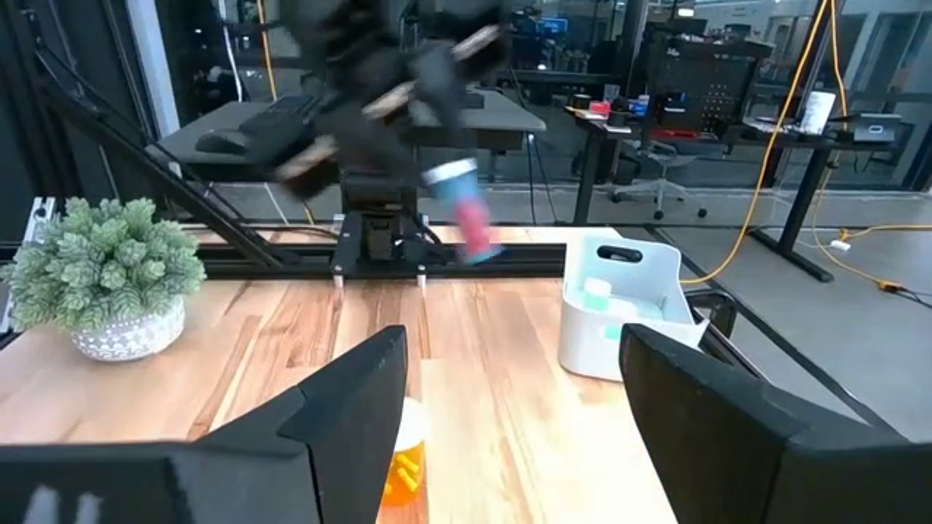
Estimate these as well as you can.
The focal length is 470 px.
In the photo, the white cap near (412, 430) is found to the left of the gripper.
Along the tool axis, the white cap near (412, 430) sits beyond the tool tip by 0.164 metres.
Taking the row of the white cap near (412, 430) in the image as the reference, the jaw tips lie above it.
